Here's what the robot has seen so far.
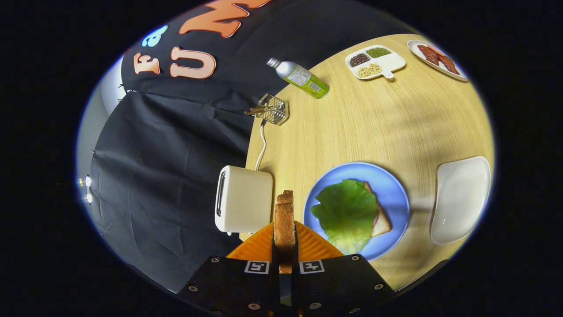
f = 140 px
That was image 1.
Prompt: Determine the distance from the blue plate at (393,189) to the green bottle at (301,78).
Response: About 343 mm.

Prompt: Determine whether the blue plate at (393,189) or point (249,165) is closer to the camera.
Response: The blue plate at (393,189).

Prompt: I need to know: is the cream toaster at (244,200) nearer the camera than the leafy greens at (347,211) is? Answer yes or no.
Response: No.

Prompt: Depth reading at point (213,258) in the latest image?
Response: About 62 mm.

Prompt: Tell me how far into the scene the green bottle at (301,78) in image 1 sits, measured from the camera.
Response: About 304 mm.

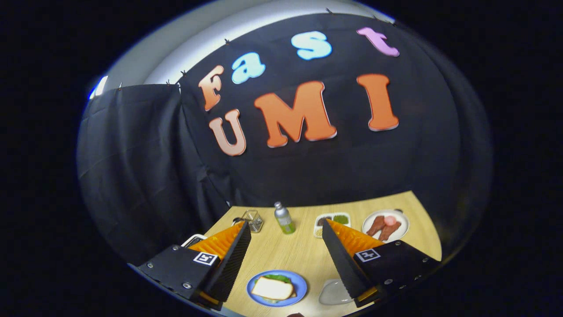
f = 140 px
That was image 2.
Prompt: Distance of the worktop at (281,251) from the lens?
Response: About 492 mm.

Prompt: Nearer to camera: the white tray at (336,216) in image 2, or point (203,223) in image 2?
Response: The white tray at (336,216) in image 2.

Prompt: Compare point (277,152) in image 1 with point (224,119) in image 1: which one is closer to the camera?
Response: Point (277,152) in image 1.

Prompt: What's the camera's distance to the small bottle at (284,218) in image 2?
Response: About 548 mm.

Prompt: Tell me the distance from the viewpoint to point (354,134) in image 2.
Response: About 606 mm.

